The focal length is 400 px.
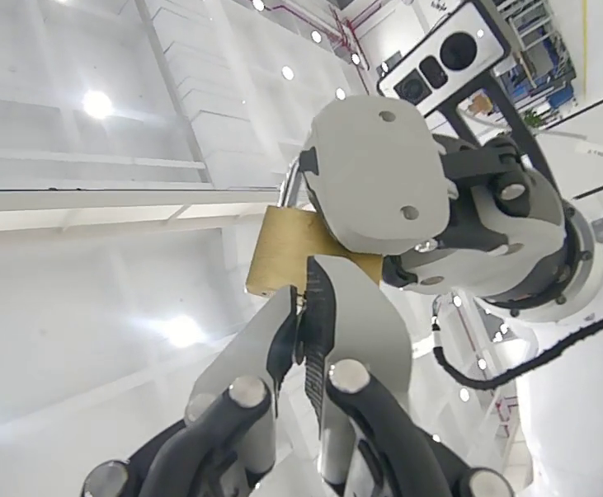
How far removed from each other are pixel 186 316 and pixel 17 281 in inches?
51.32

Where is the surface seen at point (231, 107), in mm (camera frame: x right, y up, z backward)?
(-715, 1460, -4126)

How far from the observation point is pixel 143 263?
10.546 ft

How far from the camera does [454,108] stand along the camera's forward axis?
0.686 feet

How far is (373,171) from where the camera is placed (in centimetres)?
14.5

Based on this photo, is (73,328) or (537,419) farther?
(73,328)

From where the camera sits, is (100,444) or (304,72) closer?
(100,444)

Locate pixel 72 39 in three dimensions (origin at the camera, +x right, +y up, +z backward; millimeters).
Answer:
(-2082, 1921, -3526)

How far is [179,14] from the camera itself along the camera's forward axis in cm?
404.3

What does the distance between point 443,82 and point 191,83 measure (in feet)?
13.417

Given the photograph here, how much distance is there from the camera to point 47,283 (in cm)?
262.9

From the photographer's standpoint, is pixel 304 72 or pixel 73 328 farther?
pixel 304 72

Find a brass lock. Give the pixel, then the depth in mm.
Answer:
(283, 246), 152 mm

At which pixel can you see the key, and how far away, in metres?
[301,346], 0.124 metres

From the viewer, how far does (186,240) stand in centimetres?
358.2

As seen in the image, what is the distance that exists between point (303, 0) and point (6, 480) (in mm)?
7212

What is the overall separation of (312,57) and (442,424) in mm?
5538

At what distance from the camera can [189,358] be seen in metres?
3.165

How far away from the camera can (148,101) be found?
12.645 feet
